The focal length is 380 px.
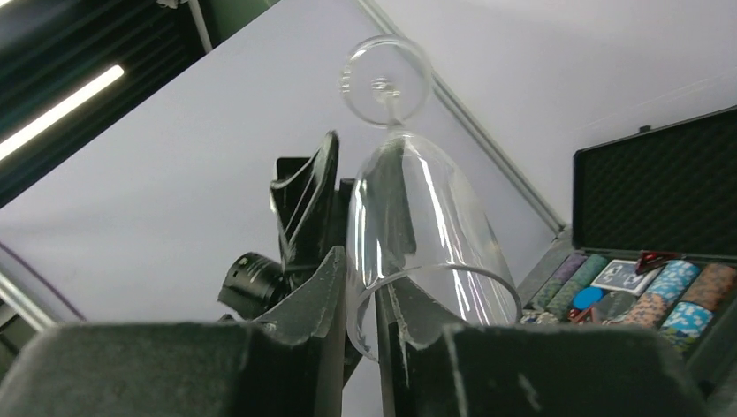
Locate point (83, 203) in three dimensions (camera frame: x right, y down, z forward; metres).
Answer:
(-0.616, -0.010, 0.814)

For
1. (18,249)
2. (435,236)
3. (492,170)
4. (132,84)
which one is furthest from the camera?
(132,84)

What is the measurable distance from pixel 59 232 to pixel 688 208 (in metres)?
1.17

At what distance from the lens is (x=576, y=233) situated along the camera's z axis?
78.9 centimetres

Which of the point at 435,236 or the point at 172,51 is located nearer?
the point at 435,236

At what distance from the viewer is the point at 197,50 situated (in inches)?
115.02

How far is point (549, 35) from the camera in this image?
68.8cm

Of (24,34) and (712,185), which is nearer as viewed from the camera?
(712,185)

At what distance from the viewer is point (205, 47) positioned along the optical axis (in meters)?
2.89

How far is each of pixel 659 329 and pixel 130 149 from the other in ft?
3.32

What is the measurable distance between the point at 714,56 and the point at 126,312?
1.13 m

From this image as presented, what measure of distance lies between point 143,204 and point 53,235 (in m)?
0.19

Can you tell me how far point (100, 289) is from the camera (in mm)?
808

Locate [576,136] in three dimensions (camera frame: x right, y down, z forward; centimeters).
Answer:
(43.9, -15.2, 80.5)

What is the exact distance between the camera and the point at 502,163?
1027mm

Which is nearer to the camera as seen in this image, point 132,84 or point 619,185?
point 619,185

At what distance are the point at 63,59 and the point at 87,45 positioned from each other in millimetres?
148

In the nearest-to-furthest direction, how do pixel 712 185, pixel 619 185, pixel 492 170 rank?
pixel 712 185 → pixel 619 185 → pixel 492 170

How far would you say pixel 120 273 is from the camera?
0.82 m

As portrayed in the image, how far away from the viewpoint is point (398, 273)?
0.12m

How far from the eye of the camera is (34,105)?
87.22 inches

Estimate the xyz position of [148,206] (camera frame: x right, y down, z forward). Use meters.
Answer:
(-0.487, -0.005, 0.840)

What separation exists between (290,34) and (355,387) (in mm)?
875
